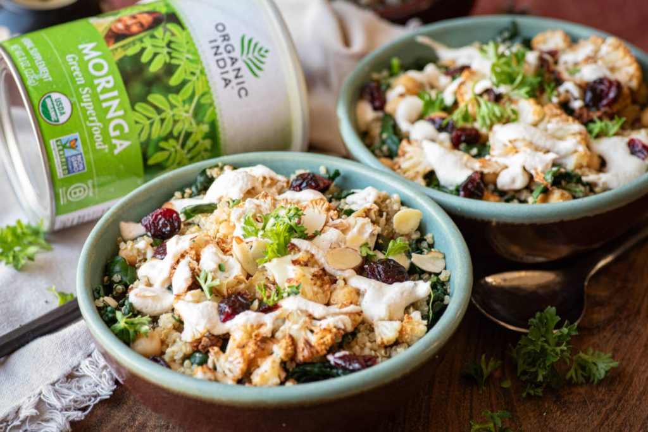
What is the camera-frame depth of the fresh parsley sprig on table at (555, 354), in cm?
48.5
